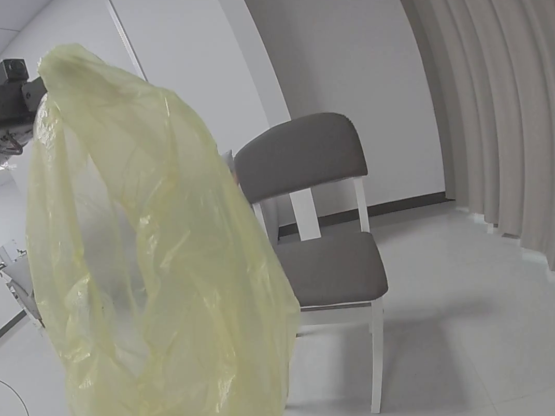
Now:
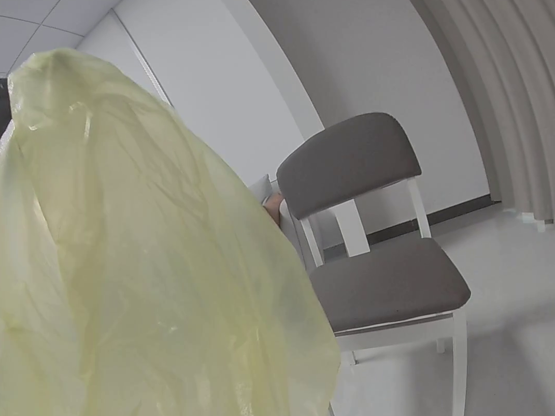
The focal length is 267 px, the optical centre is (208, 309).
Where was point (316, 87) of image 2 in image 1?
[290, 70]
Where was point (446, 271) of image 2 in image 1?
[372, 265]
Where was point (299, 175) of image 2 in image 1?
[256, 163]
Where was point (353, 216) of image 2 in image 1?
[306, 201]
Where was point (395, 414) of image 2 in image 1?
[326, 382]
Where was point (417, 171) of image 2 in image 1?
[364, 172]
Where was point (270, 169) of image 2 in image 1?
[234, 145]
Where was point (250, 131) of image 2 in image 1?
[218, 105]
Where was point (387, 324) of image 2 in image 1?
[314, 306]
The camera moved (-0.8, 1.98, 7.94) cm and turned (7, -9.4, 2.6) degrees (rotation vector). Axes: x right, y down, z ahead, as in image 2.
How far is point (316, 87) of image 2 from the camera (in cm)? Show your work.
Match in image 1: (290, 70)
Lens distortion: too large to triangulate
Depth by eye ≈ 146.4 cm
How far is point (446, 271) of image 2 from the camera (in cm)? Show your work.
Match in image 1: (372, 265)
Lens distortion: too large to triangulate
Depth by eye ≈ 41.6 cm
